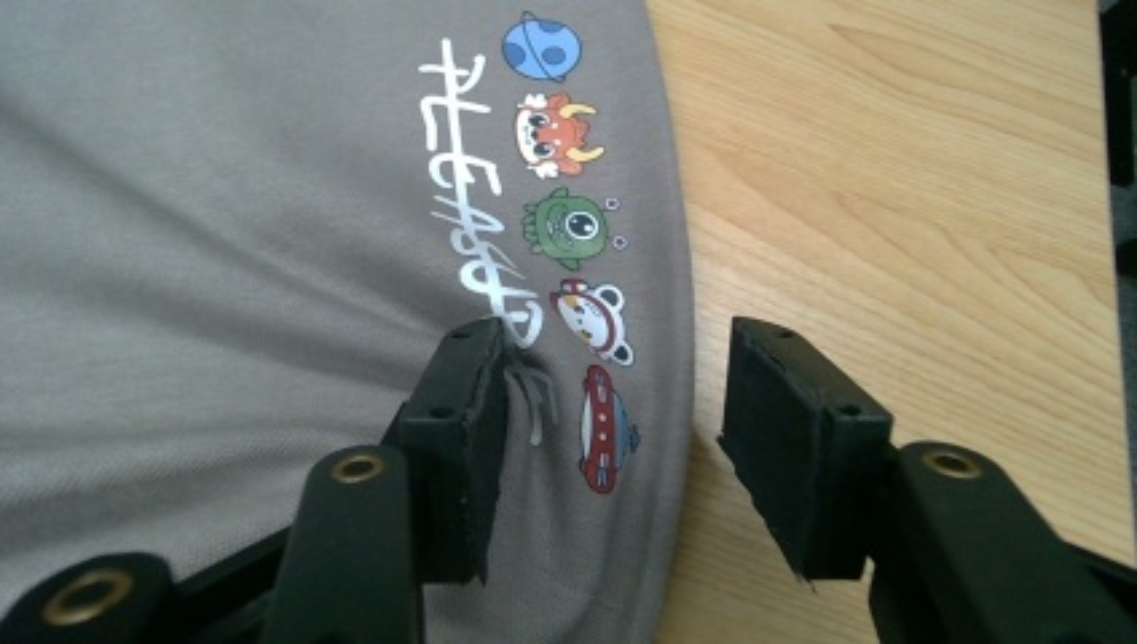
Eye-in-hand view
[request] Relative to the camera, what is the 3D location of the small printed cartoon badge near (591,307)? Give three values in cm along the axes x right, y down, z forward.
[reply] 0.4, -0.3, 10.2
